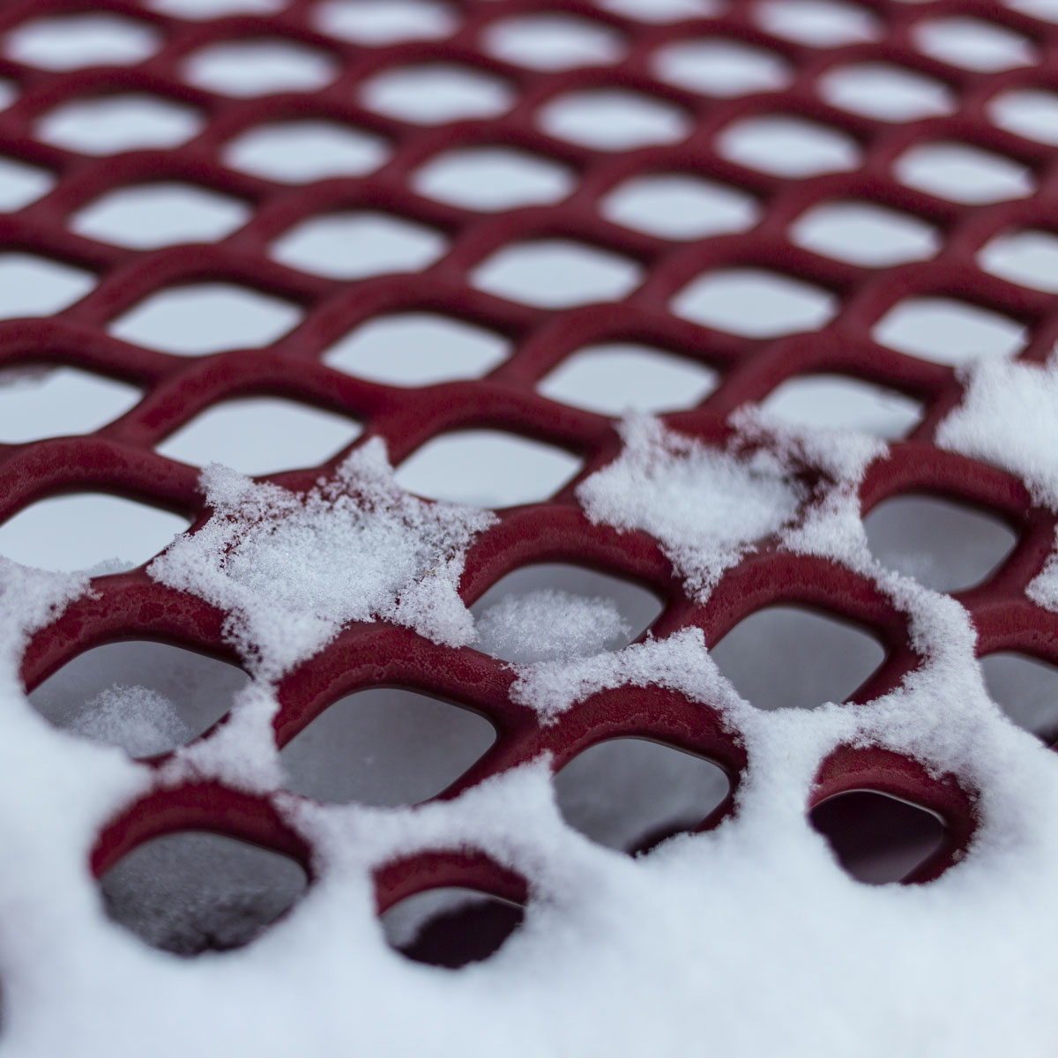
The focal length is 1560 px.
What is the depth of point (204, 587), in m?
0.20
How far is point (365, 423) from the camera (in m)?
0.23
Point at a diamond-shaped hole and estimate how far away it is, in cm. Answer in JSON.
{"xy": [139, 695], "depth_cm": 20.7}
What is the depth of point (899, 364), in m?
0.25
